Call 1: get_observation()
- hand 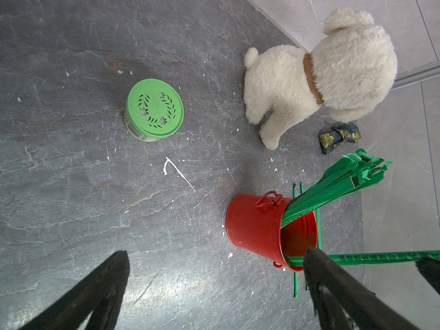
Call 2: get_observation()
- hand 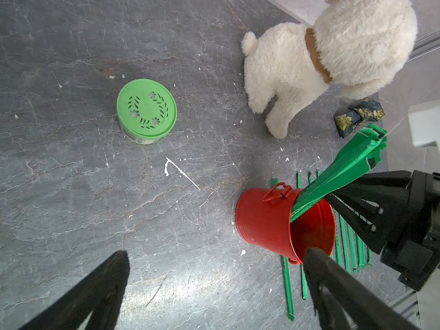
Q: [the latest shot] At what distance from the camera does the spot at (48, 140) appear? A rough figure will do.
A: About 21 centimeters.
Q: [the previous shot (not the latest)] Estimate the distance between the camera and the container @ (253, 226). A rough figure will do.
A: About 27 centimeters.
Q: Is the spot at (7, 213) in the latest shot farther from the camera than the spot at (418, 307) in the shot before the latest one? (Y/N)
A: N.
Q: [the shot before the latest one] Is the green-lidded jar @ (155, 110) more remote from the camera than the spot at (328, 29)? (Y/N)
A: N.
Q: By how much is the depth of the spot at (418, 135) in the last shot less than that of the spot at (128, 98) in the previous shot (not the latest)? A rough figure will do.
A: 5 centimeters.
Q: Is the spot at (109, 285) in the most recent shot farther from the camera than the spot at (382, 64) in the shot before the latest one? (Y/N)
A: N.
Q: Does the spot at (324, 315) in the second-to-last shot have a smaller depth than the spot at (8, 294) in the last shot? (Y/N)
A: Y.
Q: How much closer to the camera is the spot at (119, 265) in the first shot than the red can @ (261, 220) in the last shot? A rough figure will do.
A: 17 centimeters.
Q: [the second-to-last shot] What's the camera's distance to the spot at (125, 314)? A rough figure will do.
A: About 23 centimeters.
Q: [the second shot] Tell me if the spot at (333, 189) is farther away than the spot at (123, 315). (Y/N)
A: N.
